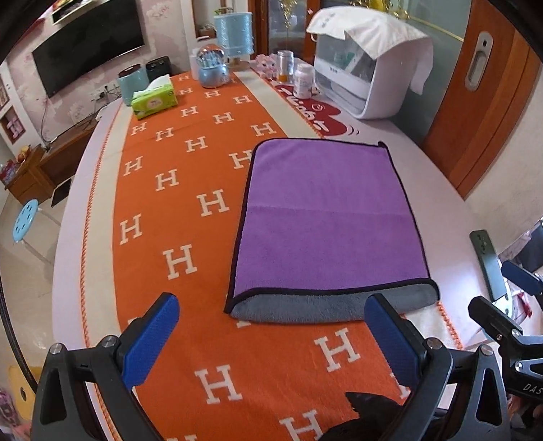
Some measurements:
- What distance is the purple towel at <328, 219> from the camera at?
- Roughly 327mm.
- From the camera's viewpoint, is the spot at <91, 324> closer in than the spot at <299, 68>? Return a boolean.
- true
- Determine the distance from the purple towel at <328, 219> to the spot at <400, 240>.
- Best guess: 123mm.
- What's farther from the viewpoint: the spot at <400, 240> or the spot at <175, 335>?
- My answer is the spot at <400, 240>.
- Would you say the spot at <430, 179> is behind the spot at <353, 335>, depth-wise, from the camera's view? Return a boolean.
- true
